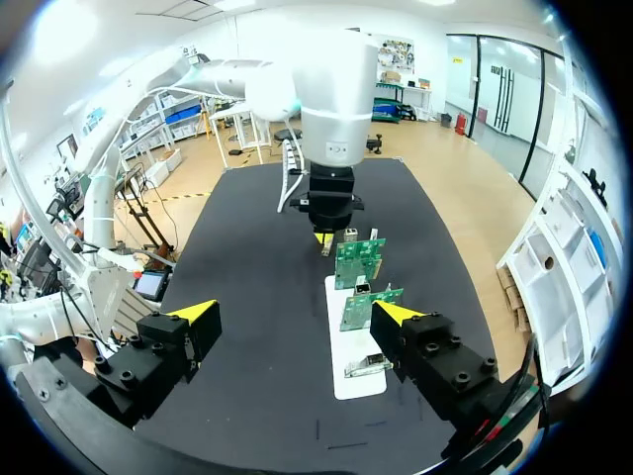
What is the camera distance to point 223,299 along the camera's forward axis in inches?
14.72

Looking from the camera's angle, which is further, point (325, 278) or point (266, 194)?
point (266, 194)

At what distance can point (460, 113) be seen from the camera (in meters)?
3.339

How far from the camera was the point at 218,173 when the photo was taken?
231.8 centimetres

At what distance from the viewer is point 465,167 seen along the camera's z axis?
6.834 feet

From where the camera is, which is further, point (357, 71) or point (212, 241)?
point (212, 241)

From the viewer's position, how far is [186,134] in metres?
3.581

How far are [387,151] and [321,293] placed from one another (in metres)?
2.549

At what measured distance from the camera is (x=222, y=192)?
64.0 cm

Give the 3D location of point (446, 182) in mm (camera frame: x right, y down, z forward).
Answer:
(1579, -527, 1860)

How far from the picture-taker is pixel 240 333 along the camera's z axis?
323 mm

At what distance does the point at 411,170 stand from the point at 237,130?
2.225 metres

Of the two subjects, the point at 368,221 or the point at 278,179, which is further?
the point at 278,179

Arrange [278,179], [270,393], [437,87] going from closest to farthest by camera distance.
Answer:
[270,393]
[278,179]
[437,87]

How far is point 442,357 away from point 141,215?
5.653ft

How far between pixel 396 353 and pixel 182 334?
9.2cm

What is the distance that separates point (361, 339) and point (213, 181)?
7.636 ft

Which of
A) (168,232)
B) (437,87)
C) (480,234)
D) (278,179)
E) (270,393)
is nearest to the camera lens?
(270,393)

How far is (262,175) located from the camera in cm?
68.2

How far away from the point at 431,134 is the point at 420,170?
65.09 inches

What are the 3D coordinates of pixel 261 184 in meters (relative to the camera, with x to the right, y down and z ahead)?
(-0.131, -0.146, 0.646)

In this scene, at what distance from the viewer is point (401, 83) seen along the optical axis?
128.39 inches

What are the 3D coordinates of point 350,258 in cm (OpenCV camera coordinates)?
(6.6, 3.9, 28.1)
